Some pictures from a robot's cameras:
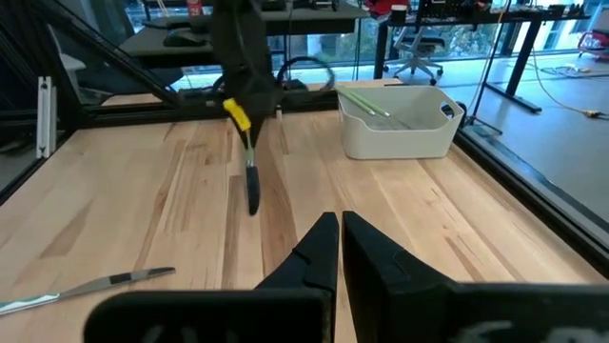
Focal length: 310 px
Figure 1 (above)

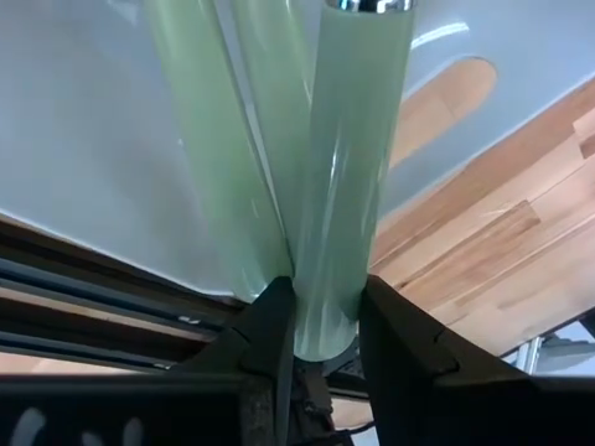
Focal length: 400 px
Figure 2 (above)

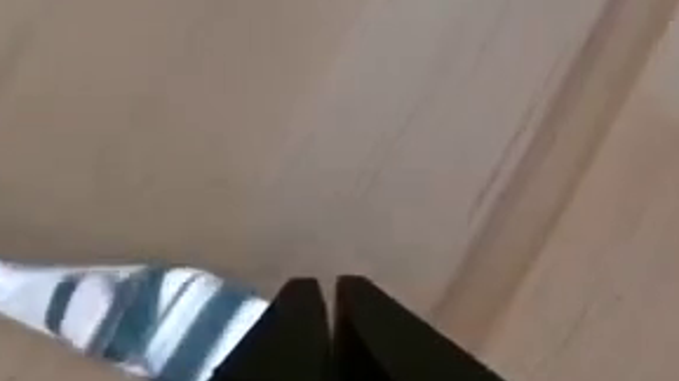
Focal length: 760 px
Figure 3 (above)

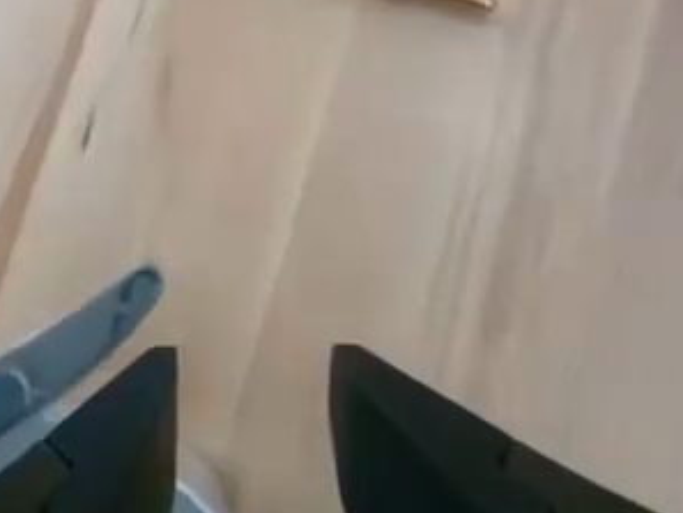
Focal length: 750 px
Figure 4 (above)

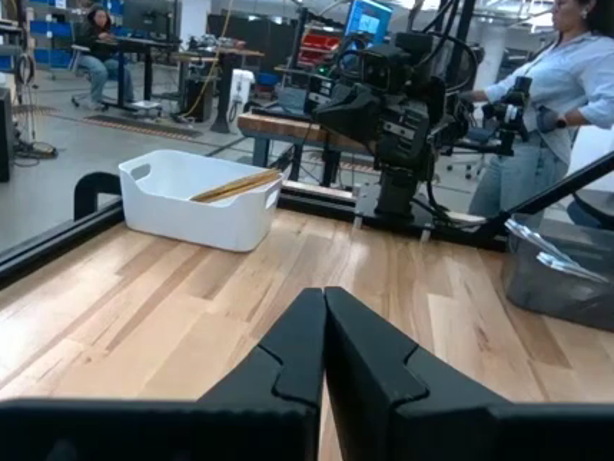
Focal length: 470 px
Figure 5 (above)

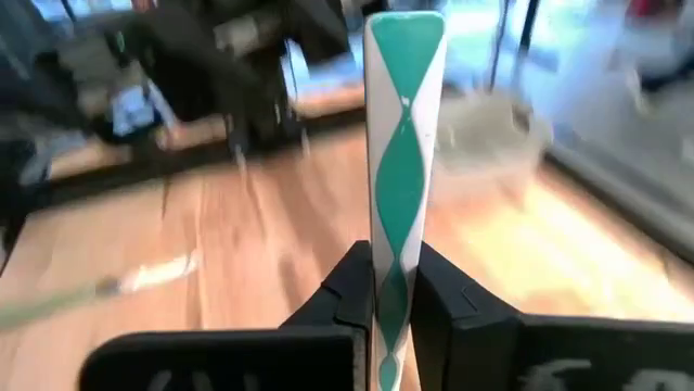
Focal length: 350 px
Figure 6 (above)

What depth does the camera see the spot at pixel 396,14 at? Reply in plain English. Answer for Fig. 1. It's about 89.3 in away.
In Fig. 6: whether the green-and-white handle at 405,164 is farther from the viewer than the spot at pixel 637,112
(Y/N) N.
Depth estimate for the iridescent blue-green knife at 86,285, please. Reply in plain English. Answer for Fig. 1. I'd say 12.7 in.
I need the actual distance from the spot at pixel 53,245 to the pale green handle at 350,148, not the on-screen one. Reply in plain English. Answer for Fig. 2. They're about 6.9 in apart.
